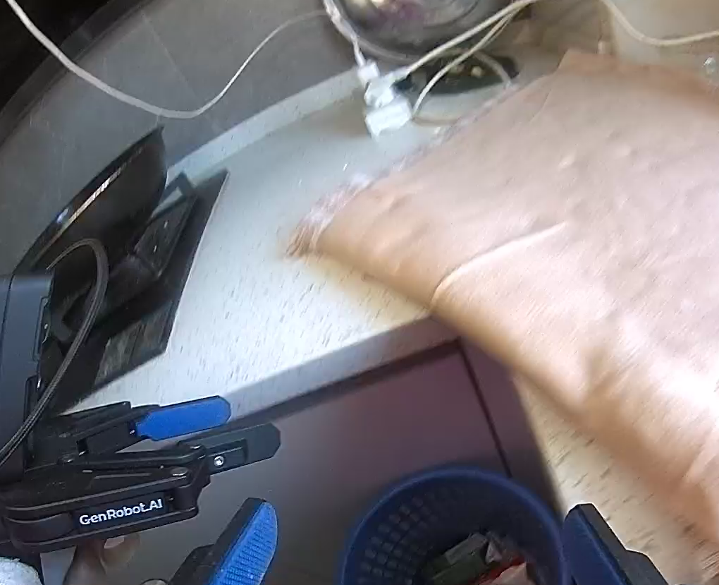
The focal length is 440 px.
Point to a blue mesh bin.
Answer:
(384, 574)

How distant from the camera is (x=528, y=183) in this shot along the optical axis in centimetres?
30.7

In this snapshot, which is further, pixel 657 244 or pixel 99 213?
pixel 99 213

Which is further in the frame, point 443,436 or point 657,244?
point 443,436

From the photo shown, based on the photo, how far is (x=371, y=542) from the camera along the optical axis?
1.462 ft

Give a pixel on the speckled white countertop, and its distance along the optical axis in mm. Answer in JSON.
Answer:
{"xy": [257, 320], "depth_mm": 347}

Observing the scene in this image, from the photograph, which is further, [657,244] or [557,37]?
[557,37]

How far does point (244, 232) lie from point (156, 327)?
0.144 meters

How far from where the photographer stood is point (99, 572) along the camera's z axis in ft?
0.484

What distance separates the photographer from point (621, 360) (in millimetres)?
165

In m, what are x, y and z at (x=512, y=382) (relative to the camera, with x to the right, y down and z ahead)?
(0.081, 0.047, 0.218)

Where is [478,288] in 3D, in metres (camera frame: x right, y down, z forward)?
(0.063, -0.003, 0.228)

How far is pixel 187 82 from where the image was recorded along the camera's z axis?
0.661 m

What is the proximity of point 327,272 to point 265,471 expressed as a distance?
0.731 ft

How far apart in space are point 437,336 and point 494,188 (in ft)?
0.409

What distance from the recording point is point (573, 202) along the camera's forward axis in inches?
10.73

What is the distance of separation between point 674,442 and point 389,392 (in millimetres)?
249

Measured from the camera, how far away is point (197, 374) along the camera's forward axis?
336 millimetres

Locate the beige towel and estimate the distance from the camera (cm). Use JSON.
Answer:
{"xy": [659, 263], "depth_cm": 20.8}

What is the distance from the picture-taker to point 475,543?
1.701 ft
